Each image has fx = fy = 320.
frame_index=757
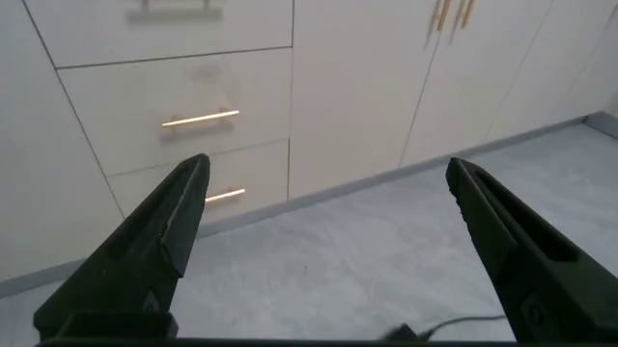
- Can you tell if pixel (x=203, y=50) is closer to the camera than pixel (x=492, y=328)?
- Yes
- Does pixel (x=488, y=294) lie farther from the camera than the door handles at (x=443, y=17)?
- Yes
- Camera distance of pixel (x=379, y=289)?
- 798 millimetres
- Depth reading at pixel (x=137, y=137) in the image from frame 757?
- 548 millimetres
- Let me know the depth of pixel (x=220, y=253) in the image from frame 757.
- 799 millimetres
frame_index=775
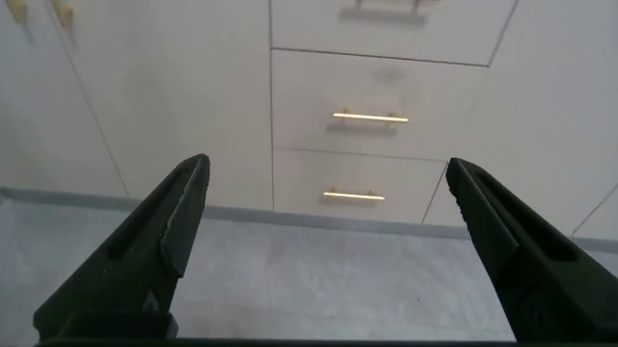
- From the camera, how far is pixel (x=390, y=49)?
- 508 millimetres
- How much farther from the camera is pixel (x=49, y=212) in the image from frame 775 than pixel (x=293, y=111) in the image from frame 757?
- 205 millimetres
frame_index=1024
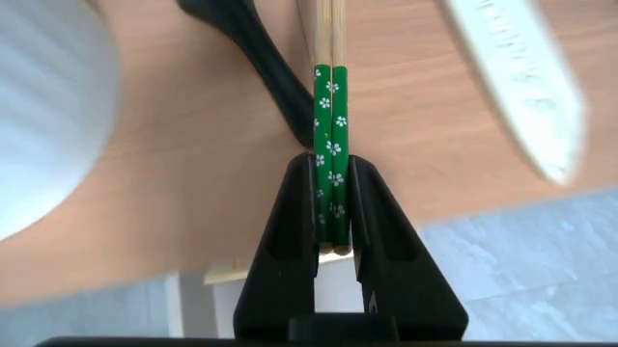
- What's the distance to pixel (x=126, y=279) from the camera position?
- 160 millimetres
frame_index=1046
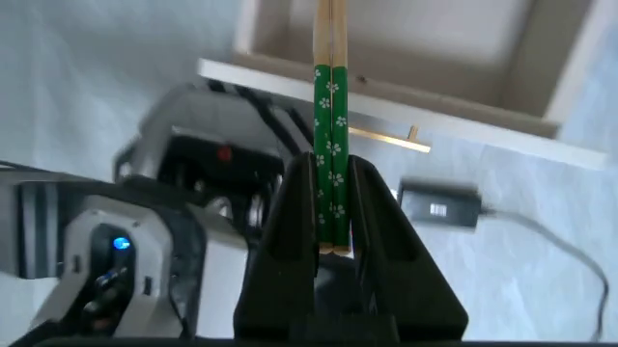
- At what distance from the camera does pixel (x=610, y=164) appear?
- 733 millimetres
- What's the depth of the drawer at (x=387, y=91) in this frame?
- 328 millimetres
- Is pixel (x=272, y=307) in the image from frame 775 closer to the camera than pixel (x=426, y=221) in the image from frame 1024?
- No
